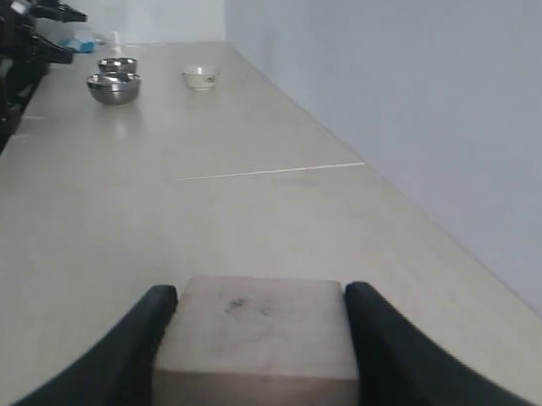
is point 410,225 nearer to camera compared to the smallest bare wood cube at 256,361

no

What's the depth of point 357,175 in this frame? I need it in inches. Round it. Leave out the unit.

35

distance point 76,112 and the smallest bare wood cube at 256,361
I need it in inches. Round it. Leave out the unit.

47

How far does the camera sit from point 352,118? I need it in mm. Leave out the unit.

938

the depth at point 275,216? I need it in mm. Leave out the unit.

748

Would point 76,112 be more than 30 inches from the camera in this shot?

yes

